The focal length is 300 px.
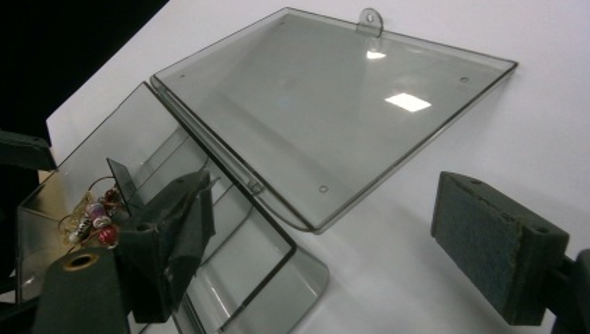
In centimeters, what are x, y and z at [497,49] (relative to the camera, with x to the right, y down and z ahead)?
(10.2, -5.9, 15.1)

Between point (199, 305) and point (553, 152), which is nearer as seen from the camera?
point (553, 152)

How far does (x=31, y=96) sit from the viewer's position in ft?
1.564

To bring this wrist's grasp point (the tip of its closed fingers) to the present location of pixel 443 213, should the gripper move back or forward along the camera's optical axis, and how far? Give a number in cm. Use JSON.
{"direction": "back", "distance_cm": 2.2}

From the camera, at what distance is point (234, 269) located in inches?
6.16

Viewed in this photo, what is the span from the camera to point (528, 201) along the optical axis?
0.114 meters

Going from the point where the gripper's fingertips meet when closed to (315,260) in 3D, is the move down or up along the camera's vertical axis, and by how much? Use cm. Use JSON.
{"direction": "down", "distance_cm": 3.6}

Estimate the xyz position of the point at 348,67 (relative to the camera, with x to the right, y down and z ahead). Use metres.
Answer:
(0.034, -0.063, 0.192)

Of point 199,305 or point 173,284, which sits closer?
point 173,284

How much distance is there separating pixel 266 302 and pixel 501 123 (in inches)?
5.03

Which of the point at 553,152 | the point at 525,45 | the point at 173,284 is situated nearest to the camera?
the point at 173,284

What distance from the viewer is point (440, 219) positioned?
3.63 inches

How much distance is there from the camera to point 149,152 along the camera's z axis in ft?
0.775

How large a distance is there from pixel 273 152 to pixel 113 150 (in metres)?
0.124

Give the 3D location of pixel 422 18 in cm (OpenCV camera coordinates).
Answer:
(7.8, -9.1, 18.4)

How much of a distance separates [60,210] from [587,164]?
297 millimetres

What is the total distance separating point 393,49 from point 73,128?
0.352 metres

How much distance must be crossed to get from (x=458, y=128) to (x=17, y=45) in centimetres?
59.0

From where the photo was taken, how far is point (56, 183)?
0.676 feet

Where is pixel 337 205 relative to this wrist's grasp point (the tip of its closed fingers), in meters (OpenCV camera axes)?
(0.012, 0.012, 0.036)

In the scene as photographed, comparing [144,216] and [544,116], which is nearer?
[144,216]

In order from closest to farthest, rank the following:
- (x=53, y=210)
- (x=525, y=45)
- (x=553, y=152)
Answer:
(x=553, y=152)
(x=525, y=45)
(x=53, y=210)

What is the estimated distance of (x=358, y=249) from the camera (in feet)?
0.441

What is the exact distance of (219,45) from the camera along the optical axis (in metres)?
0.280

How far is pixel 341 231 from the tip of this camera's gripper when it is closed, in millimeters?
40

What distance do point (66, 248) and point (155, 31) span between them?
0.930 ft

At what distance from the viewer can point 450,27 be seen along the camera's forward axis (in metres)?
0.171
